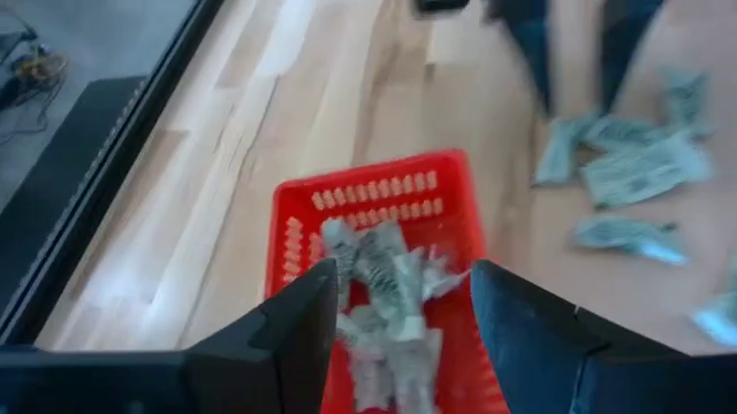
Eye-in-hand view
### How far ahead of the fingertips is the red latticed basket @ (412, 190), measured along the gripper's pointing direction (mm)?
116

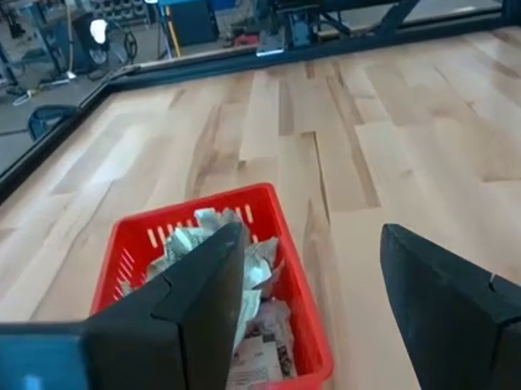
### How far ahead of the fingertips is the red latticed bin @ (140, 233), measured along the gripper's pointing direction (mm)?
128

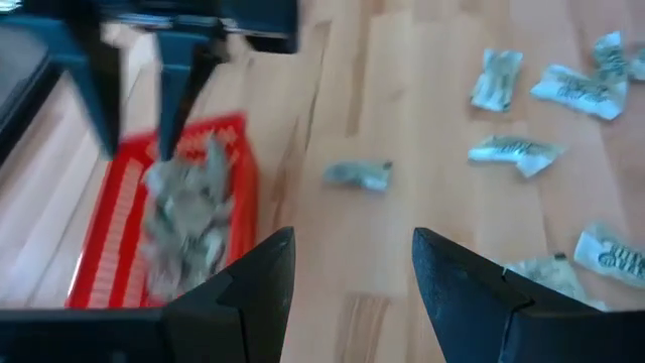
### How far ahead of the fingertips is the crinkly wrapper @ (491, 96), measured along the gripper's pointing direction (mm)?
171

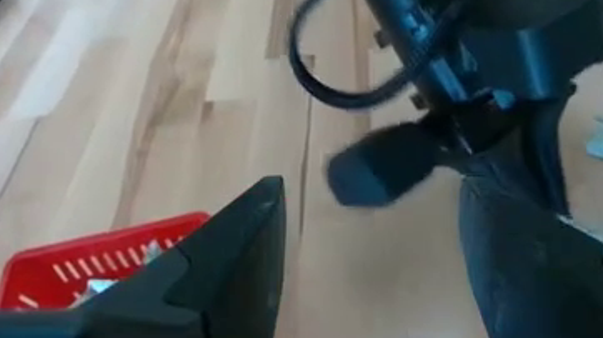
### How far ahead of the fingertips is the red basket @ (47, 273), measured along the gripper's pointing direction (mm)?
146

